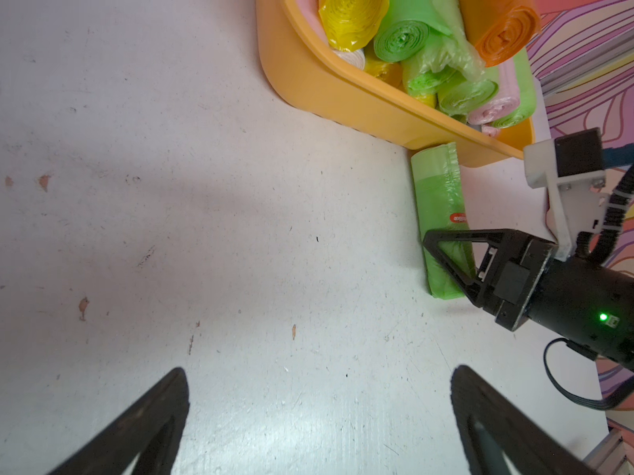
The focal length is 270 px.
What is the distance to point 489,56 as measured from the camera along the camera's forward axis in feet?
0.703

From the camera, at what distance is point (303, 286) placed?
205mm

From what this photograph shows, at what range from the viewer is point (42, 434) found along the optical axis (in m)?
0.122

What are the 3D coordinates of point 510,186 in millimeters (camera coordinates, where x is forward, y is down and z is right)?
(437, -79, 319)

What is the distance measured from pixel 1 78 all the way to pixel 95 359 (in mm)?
141

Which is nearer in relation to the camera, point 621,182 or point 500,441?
point 500,441

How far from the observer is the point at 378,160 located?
27.4 centimetres

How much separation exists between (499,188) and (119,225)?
48.1cm

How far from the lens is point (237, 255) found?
0.596ft

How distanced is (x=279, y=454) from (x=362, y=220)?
17.8 cm

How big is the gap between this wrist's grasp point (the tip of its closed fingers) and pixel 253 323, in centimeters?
9.4

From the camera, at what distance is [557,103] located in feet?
2.142

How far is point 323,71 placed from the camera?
16.8 centimetres

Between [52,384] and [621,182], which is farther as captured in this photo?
[621,182]

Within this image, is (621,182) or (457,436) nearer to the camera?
(621,182)

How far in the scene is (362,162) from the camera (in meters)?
0.261

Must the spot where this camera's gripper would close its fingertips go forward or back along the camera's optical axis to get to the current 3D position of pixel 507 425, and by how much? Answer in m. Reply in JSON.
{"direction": "back", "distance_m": 0.031}

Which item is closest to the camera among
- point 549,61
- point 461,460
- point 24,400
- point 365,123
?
point 24,400

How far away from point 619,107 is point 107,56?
88.3 centimetres

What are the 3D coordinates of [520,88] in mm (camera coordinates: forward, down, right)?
(287, -152, 222)

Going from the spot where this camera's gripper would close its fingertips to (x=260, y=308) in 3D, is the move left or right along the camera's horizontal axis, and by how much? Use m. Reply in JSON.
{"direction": "left", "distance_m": 0.039}

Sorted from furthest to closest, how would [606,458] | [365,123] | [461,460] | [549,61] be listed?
[549,61]
[606,458]
[461,460]
[365,123]

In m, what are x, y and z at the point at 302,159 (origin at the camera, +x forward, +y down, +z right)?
(0.223, -0.062, -0.012)

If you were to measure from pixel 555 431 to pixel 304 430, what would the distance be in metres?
0.421

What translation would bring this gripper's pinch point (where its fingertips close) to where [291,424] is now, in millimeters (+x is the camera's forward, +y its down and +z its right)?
(87, 71, -18)

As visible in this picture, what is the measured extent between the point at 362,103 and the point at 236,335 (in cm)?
17.6

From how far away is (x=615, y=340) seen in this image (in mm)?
182
